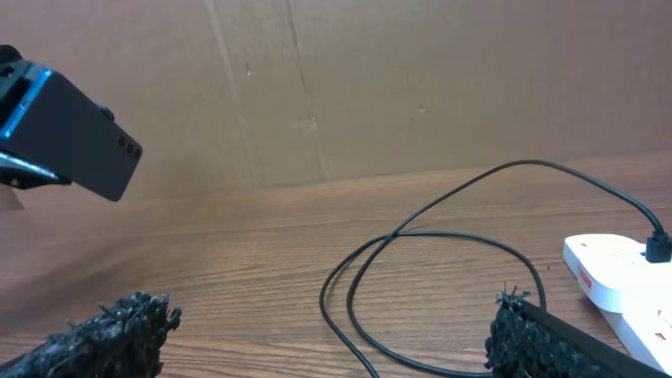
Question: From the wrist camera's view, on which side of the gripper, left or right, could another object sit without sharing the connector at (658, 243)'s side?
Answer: Left

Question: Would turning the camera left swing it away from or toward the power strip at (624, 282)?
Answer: Away from

